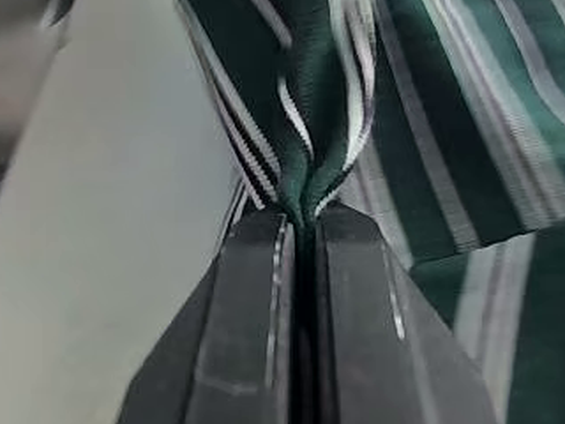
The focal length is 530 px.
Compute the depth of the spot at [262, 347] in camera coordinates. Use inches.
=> 2.4 in
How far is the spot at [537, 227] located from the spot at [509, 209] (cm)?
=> 0.8 cm
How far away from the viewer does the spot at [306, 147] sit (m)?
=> 0.096 m
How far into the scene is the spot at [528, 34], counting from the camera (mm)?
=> 171 mm
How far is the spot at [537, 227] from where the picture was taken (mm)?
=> 132 mm
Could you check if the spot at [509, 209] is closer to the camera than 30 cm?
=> yep
